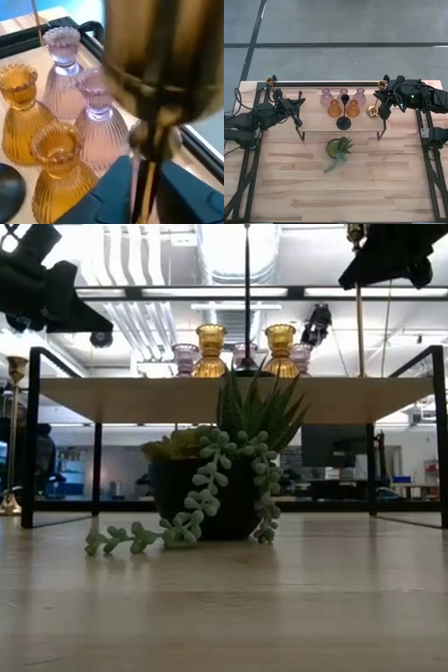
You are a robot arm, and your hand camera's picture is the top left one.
- How far is the spot at pixel 207,175 beyond the spot at pixel 72,184 as seen from the camera? [inches] Leave out the unit.
= 8.9
- How much distance separates the camera from the spot at pixel 98,185? [inches] Leave out the unit.
= 3.1
- Based on this photo, what's the distance between the spot at pixel 98,185 and the spot at pixel 163,45? [inches] Leave out the unit.
= 1.6
- What's the distance between the cup at pixel 178,47 and the spot at pixel 72,184? [inches] Leave out the unit.
= 7.1
- What's the difference between how far the spot at pixel 25,45 is and how far the spot at pixel 107,160 is from the camera? [inches] Leave out the unit.
= 15.8
- For this image, is the cup at pixel 178,47 less than 1.2 in away from the camera?
= no
- Check whether the distance from the camera to the spot at pixel 163,45 is below 4.8 in.
= yes
